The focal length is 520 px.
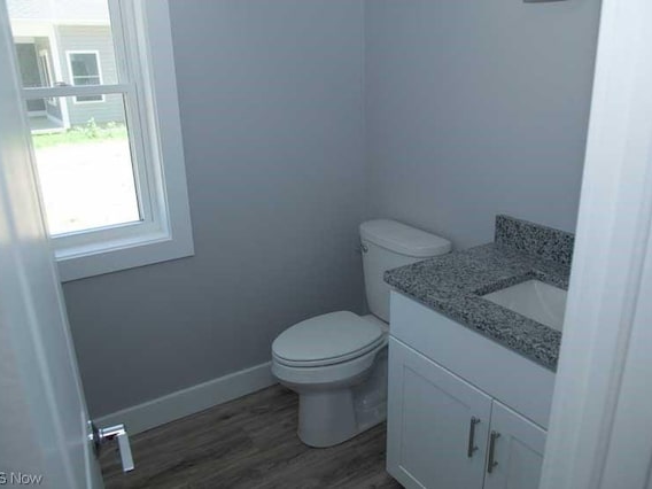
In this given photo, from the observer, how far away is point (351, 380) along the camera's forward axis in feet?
6.78

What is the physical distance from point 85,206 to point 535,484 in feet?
6.11

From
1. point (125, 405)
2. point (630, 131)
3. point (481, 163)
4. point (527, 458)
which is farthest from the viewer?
point (125, 405)

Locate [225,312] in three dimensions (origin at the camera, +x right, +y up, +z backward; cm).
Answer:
(-46, -31, -240)

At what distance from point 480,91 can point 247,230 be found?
113 centimetres

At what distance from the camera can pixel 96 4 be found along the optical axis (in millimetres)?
1955

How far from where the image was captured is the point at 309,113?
2351 mm

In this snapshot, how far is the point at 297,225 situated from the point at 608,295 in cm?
191

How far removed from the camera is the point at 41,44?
6.22ft

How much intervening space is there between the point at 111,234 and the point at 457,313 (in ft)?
4.75

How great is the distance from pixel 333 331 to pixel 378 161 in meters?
0.84

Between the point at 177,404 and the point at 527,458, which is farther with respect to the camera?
the point at 177,404

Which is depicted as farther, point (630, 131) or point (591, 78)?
point (591, 78)

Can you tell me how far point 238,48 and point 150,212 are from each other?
0.76 meters

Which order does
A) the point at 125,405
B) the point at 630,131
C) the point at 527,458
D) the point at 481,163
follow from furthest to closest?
the point at 125,405, the point at 481,163, the point at 527,458, the point at 630,131

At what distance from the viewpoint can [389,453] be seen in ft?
6.30

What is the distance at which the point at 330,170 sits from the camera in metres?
2.47

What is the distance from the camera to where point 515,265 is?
5.60ft

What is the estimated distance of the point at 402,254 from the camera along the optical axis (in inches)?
82.0

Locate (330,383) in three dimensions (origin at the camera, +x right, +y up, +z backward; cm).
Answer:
(2, -54, -203)

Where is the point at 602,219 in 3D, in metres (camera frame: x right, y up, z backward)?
(0.32, 0.03, -0.60)

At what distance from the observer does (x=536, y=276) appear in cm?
165

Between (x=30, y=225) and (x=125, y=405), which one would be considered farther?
(x=125, y=405)
